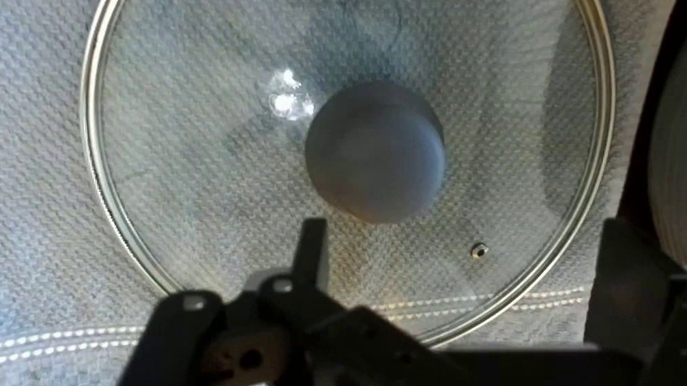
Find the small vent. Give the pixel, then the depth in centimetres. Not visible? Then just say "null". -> <479, 251>, 29 cm
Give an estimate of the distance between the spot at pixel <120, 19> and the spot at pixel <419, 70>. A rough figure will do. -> 14 cm
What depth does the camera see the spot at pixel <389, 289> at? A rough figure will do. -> 29 cm
